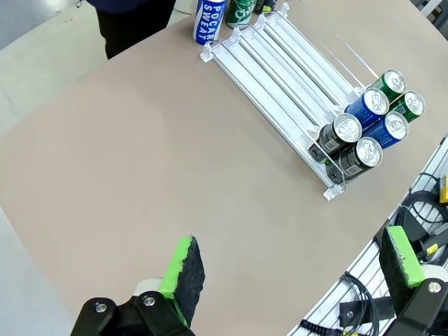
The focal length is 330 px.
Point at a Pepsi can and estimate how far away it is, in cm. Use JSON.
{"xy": [391, 128], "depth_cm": 53.9}
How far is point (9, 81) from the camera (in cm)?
132.4
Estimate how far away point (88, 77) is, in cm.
56.1
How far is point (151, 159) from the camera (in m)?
0.548
